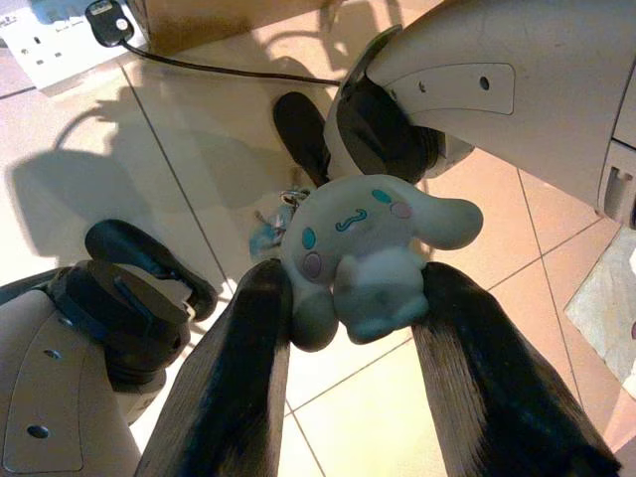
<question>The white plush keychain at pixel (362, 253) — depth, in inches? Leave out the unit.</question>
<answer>3.5</answer>
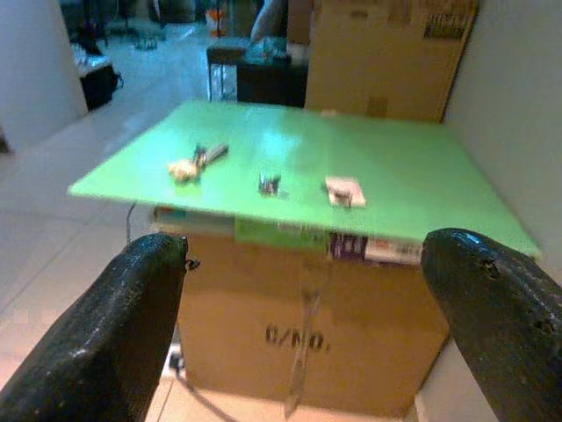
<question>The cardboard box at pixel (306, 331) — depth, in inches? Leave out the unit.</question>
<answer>26.0</answer>
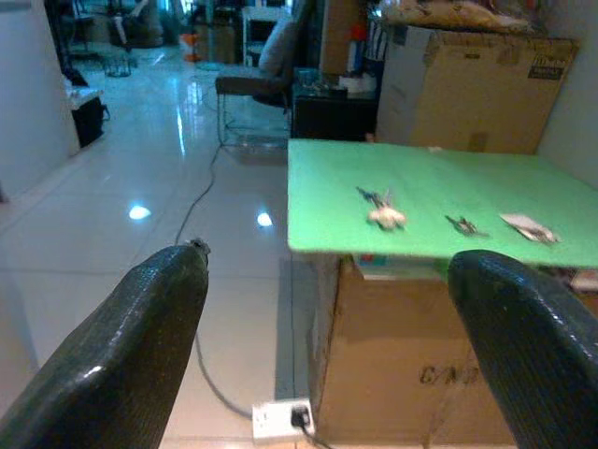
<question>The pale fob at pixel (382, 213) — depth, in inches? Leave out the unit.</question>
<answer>21.8</answer>
